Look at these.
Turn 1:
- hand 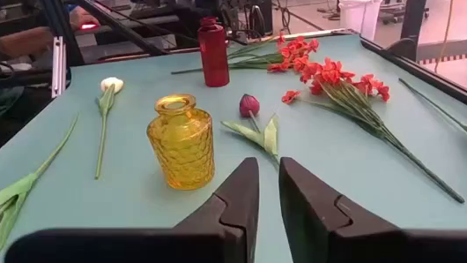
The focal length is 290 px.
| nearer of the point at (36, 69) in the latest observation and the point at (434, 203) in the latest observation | the point at (434, 203) in the latest observation |
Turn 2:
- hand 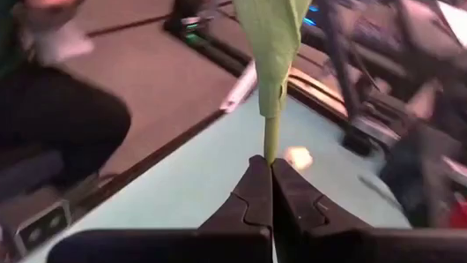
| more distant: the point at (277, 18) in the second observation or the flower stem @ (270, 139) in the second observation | the flower stem @ (270, 139) in the second observation |
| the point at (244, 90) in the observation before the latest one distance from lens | 559 millimetres |
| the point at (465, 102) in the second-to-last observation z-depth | 431 millimetres |
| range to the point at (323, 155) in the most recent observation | 489 millimetres |
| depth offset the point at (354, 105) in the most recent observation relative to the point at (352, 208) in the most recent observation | 64 millimetres |
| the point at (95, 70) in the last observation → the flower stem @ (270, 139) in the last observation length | 1907 millimetres |
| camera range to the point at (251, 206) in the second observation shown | 68 millimetres |
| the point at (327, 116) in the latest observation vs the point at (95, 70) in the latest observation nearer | the point at (327, 116) in the latest observation |
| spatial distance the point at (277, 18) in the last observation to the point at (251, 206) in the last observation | 54 millimetres |
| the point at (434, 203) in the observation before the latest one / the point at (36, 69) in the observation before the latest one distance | 919 millimetres |
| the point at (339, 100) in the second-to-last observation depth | 456 millimetres |
